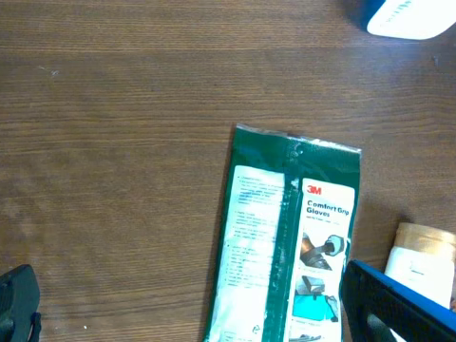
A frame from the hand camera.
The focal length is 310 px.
Along the direction of approach, how far does the teal packet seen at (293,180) lie ahead of the tips? Tell me briefly.
Approx. 0.21 metres.
